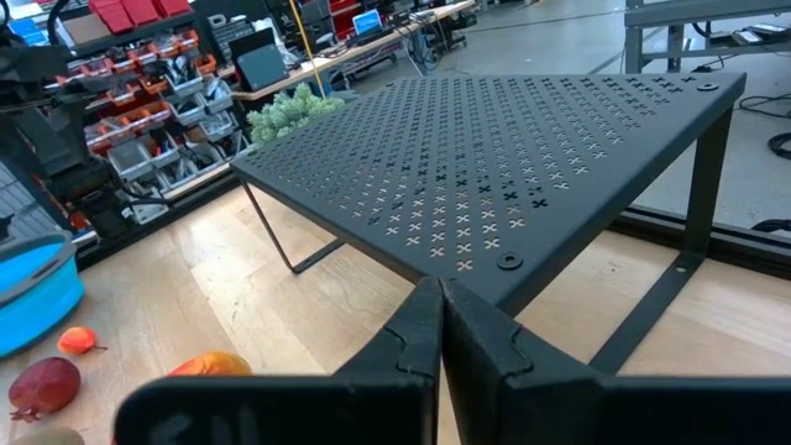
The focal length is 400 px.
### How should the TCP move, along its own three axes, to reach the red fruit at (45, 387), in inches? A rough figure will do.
13 in left, 8 in down and 7 in forward in the gripper frame.

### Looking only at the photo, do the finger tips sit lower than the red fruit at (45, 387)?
No.

